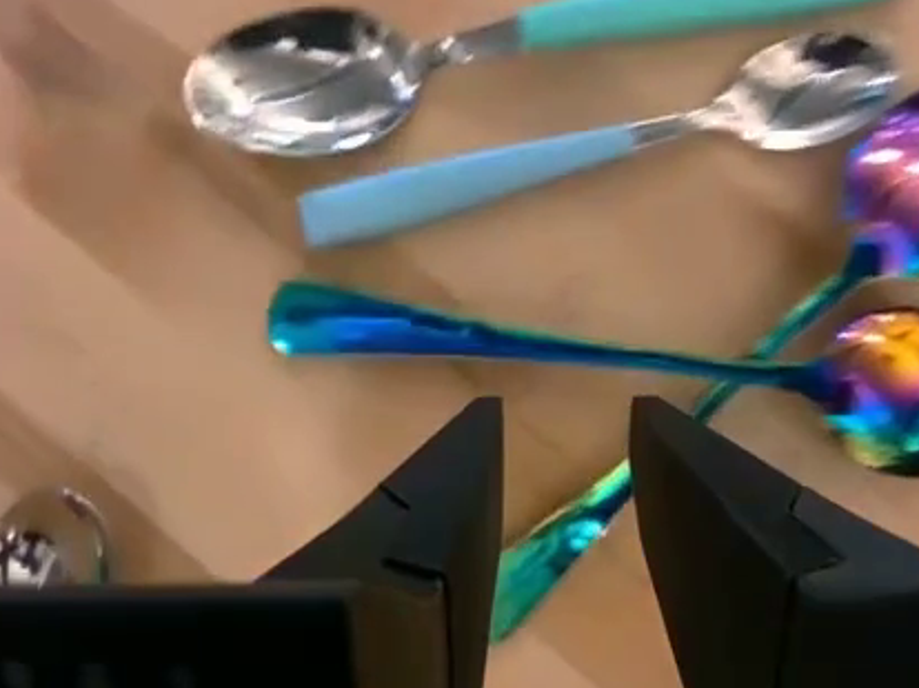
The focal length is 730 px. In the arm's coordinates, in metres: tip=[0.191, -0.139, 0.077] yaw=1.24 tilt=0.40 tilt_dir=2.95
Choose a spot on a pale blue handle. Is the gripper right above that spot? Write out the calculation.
Pale blue handle: at (584, 147)
Spot straight below the gripper: (575, 397)
Error right in the image ≈ 0.002 m
Error up in the image ≈ 0.066 m
Image right, in the arm's axes = (cos(yaw), sin(yaw)) = (cos(1.24), sin(1.24)) = (0.325, 0.946)
Image up, in the arm's axes = (-sin(yaw), cos(yaw)) = (-0.946, 0.325)
Move = error right × image right + error up × image up = 0.002 × (0.325, 0.946) + 0.066 × (-0.946, 0.325) = (-0.062, 0.023) m
Target = tip + move = (0.191, -0.139) + (-0.062, 0.023) = (0.129, -0.116) m
Distance to move = √((-0.062)² + 0.023²) = 0.066 m
Lined up (within 0.02 m)? 0.066 ≥ 0.02, so no
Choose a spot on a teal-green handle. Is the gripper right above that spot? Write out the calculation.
Teal-green handle: at (540, 38)
Spot straight below the gripper: (575, 397)
Error right in the image ≈ -0.010 m
Error up in the image ≈ 0.096 m
Image right, in the arm's axes = (cos(yaw), sin(yaw)) = (cos(1.24), sin(1.24)) = (0.325, 0.946)
Image up, in the arm's axes = (-sin(yaw), cos(yaw)) = (-0.946, 0.325)
Move = error right × image right + error up × image up = -0.010 × (0.325, 0.946) + 0.096 × (-0.946, 0.325) = (-0.094, 0.022) m
Target = tip + move = (0.191, -0.139) + (-0.094, 0.022) = (0.097, -0.117) m
Distance to move = √((-0.094)² + 0.022²) = 0.097 m
Lined up (within 0.02 m)? 0.097 ≥ 0.02, so no
